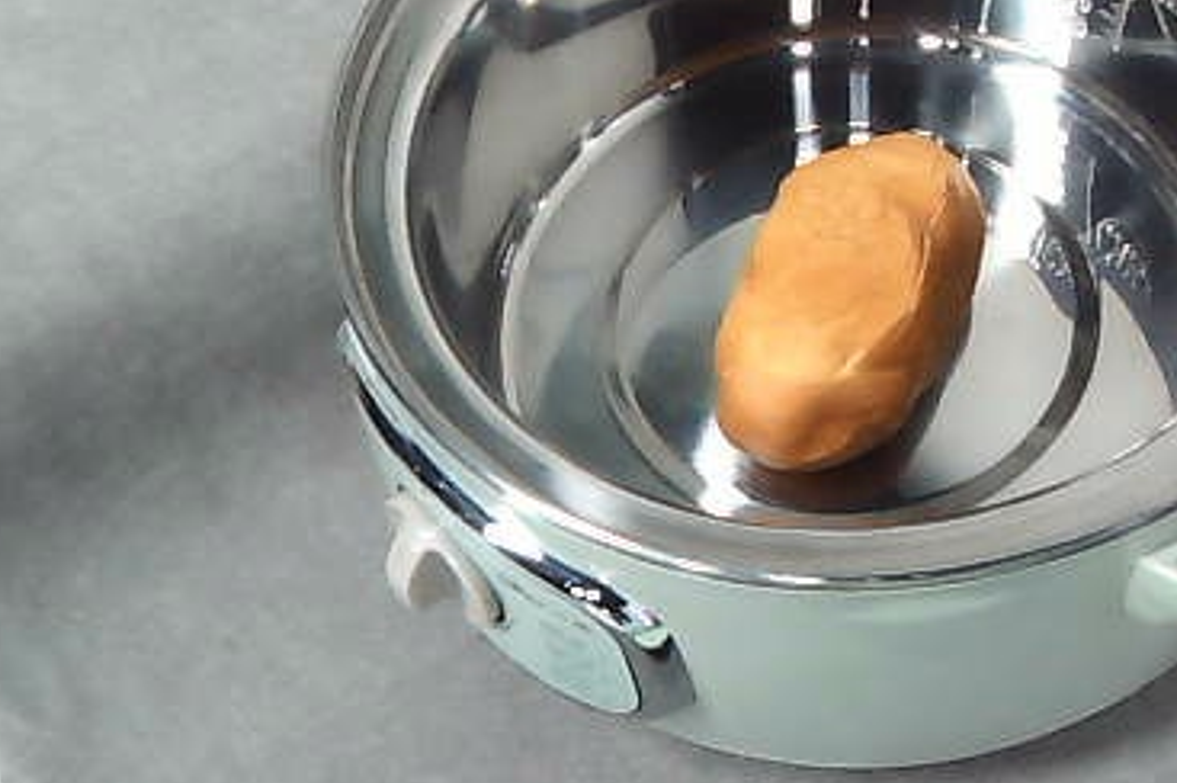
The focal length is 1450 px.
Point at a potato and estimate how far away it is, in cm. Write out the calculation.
Position in the image: (845, 319)
Edge pixels: (782, 468), (921, 136)
Span in the image = √((921 - 782)² + (468 - 136)²) = 360 px
True span ≈ 8.8 cm
Depth = focal length · true span / span in the image = 1450 · 8.8 / 360 = 35.4 cm
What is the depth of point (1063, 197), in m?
0.401
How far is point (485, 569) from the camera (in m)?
0.325
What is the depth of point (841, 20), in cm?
41.3
